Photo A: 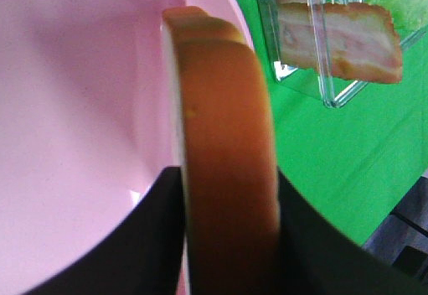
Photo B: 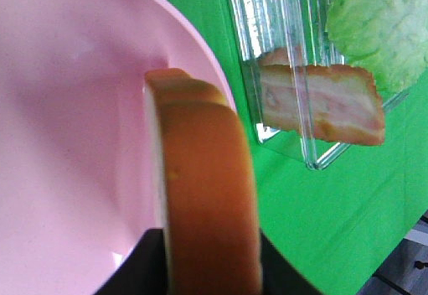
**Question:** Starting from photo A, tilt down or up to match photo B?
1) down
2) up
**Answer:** 2)

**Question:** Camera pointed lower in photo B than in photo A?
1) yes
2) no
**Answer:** 2)

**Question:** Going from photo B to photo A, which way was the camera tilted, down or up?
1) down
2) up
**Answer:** 1)

